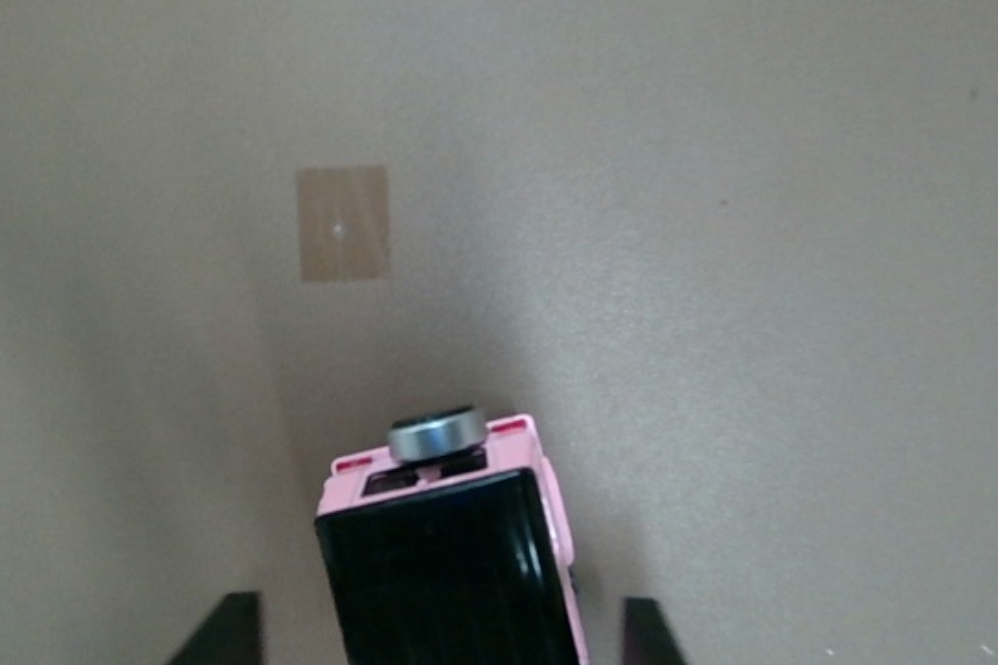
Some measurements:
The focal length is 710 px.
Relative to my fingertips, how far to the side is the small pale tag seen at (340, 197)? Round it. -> 1in left
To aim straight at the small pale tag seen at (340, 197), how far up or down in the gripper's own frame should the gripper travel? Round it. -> 4in up
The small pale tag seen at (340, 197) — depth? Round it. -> Around 7in
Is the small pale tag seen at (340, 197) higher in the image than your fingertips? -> Yes
